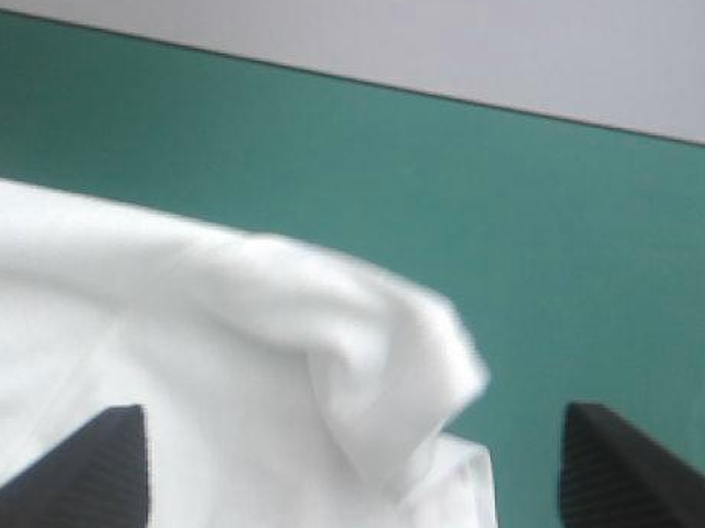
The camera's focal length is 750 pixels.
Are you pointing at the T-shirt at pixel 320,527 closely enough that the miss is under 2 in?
no
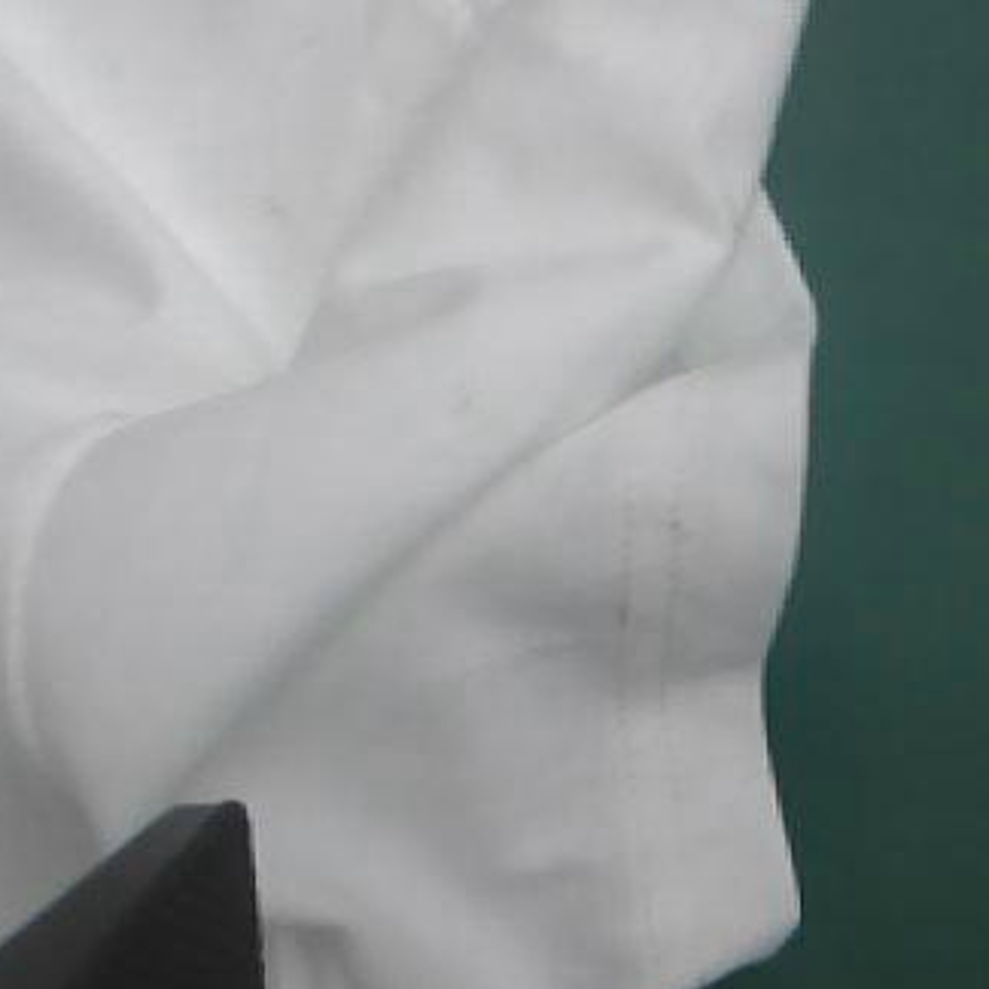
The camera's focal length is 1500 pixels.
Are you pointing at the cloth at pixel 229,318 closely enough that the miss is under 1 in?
no
